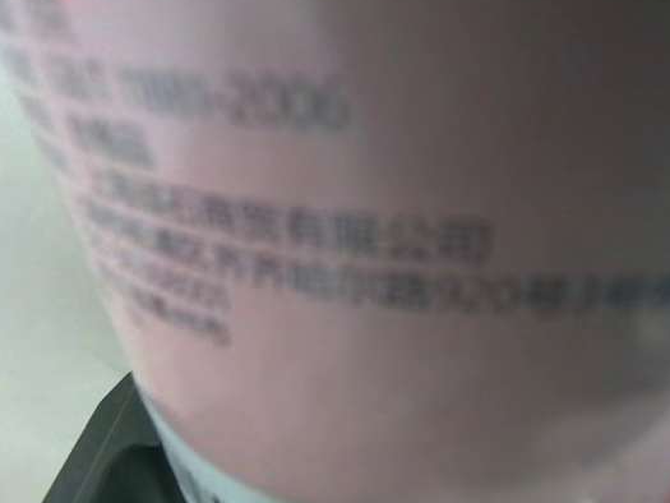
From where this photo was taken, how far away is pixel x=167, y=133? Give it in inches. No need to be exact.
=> I'd estimate 2 in.
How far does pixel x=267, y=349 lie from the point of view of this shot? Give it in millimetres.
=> The camera is 60 mm from pixel x=267, y=349.
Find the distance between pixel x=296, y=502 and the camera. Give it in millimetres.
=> Roughly 62 mm.
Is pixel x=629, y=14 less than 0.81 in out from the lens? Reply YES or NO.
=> NO
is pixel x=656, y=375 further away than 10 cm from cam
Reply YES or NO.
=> NO
